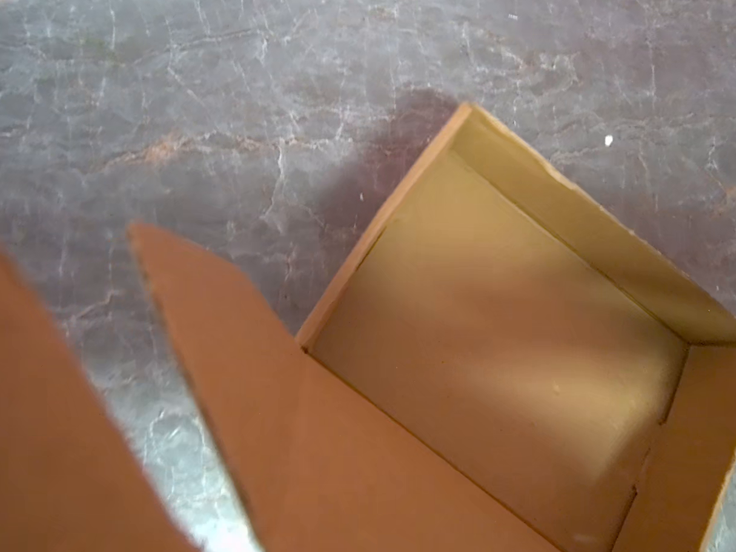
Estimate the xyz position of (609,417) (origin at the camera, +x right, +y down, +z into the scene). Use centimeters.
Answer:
(13.6, 7.5, 23.8)

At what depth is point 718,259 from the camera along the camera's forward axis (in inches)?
10.87

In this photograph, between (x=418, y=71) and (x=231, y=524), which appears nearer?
(x=231, y=524)

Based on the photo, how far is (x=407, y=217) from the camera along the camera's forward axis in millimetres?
231

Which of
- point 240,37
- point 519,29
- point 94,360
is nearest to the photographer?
point 94,360

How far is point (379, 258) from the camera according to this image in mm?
225

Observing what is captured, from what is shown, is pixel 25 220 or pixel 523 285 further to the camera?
pixel 523 285

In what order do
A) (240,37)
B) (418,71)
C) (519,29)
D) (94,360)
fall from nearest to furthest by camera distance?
(94,360) → (240,37) → (418,71) → (519,29)

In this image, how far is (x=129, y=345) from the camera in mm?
192

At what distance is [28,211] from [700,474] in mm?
353

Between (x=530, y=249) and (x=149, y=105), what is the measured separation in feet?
0.739

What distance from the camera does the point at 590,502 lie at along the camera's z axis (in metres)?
0.228

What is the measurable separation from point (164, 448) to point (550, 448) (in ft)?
0.652

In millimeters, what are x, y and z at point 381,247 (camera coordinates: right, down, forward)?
(7, -15, 225)

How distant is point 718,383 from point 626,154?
139 millimetres

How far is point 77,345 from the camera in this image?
0.187 meters

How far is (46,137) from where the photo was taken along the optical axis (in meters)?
0.200

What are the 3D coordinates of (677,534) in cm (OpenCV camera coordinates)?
(14.8, 11.6, 20.3)

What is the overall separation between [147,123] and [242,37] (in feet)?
0.235

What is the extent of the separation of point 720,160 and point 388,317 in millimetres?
261

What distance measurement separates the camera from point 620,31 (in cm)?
29.3

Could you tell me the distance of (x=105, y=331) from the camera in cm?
19.1

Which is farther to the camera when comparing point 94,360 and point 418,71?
point 418,71
